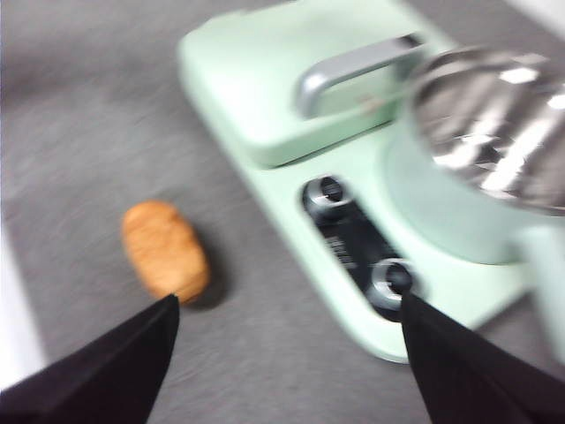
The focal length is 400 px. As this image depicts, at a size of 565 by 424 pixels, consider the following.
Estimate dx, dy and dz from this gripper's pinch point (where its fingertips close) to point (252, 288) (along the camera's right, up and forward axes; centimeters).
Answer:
(-3.3, -3.8, 22.5)

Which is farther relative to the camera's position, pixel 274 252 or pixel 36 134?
pixel 36 134

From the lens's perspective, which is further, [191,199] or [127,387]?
[191,199]

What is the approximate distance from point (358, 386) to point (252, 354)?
3.46 inches

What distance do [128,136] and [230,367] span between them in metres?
0.26

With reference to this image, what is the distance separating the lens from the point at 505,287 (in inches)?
12.19

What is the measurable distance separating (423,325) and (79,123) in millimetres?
429

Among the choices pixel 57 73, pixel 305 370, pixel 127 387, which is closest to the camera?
pixel 127 387

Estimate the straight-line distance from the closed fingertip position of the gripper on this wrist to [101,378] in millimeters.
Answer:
58

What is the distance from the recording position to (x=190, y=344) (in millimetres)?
319

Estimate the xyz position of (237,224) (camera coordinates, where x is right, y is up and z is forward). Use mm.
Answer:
(-50, -13, 379)

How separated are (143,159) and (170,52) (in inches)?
6.70

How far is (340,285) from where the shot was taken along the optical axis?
297mm

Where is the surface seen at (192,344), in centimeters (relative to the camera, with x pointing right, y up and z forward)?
(-7.7, -10.7, 31.9)

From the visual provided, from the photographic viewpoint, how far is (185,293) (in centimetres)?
30.5

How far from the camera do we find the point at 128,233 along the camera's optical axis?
12.41 inches

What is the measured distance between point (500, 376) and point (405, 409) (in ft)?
0.88

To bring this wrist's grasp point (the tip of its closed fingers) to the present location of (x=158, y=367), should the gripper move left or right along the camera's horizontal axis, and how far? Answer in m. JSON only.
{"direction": "left", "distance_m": 0.036}

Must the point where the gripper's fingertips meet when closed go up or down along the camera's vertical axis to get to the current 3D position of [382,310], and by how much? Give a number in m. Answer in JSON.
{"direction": "down", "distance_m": 0.043}

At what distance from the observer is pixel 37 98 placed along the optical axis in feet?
1.43

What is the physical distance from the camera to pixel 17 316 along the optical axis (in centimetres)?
31.6

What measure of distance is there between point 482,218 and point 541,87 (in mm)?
122

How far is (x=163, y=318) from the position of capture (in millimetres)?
108

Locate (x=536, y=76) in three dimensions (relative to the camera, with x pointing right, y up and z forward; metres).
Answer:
(0.189, 0.103, 0.306)

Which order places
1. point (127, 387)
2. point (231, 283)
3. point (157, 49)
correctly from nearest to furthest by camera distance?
point (127, 387), point (231, 283), point (157, 49)

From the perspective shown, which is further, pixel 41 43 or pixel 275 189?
pixel 41 43

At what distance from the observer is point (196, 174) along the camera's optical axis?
15.94 inches
